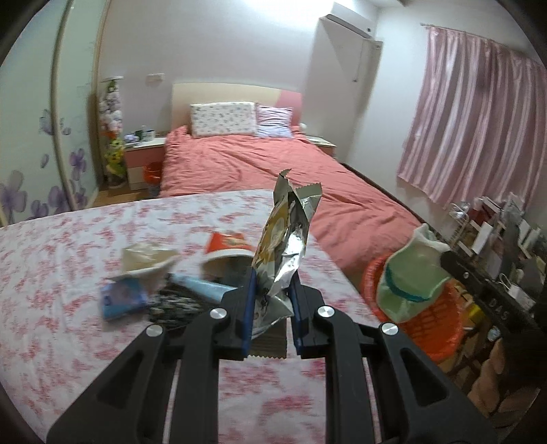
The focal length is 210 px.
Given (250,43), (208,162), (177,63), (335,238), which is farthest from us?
(250,43)

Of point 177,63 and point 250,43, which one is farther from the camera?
point 250,43

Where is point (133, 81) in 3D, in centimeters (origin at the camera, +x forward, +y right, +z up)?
(137.1, -136.8, 139.7)

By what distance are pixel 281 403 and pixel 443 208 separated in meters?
2.489

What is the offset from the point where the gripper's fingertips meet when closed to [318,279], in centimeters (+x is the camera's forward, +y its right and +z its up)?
(20.4, 7.6, -5.9)

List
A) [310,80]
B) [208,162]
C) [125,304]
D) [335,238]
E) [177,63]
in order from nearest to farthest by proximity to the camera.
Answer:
[125,304] → [335,238] → [208,162] → [177,63] → [310,80]

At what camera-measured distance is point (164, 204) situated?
43.1cm

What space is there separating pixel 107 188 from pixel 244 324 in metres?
2.412

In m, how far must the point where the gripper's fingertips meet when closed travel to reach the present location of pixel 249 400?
0.165

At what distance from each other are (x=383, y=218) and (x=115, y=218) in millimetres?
1185

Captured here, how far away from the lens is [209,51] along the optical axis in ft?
5.009

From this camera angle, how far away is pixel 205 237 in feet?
1.220

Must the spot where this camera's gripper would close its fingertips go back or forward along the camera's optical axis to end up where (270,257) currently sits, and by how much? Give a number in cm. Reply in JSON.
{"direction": "back", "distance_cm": 2.0}

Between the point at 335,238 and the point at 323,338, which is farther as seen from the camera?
the point at 335,238

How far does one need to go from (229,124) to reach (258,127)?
31.8cm

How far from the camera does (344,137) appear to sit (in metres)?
2.844

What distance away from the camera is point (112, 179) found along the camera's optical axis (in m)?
1.698

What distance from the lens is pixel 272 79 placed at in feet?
6.466

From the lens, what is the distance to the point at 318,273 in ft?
1.132

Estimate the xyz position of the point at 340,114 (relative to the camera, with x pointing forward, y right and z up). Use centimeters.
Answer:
(258.1, 96.6, 154.1)

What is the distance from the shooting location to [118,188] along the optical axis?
68.61 inches

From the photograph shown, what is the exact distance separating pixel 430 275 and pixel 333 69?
2926mm

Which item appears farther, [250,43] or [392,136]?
[392,136]

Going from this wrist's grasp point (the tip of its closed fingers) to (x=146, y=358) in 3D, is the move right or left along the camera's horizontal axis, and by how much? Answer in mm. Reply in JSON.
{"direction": "left", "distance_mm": 41}

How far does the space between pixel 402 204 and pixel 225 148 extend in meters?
2.252

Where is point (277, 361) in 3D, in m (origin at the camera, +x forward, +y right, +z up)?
(0.215, 0.006, -0.166)

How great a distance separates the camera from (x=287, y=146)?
6.175ft
